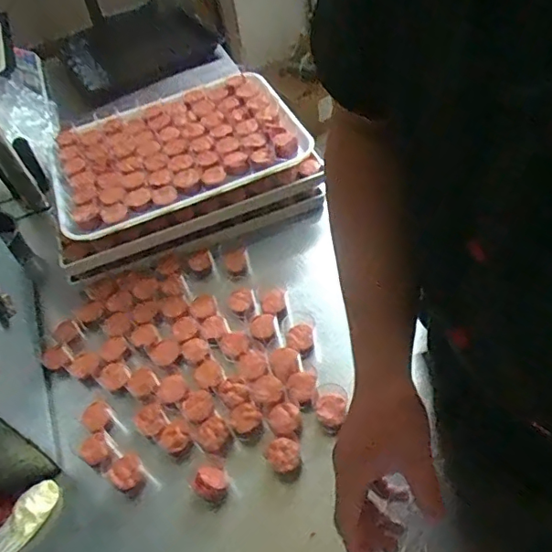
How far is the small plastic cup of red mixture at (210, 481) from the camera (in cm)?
63.1
